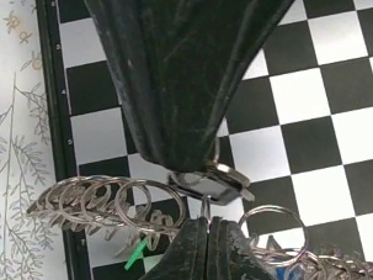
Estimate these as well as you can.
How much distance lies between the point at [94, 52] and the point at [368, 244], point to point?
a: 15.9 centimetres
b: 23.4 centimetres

b

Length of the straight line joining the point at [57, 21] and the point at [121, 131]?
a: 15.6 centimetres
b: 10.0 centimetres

b

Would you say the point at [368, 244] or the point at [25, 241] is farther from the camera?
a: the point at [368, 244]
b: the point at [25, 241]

b

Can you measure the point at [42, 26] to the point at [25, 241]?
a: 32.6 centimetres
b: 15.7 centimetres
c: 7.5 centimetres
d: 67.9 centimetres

b

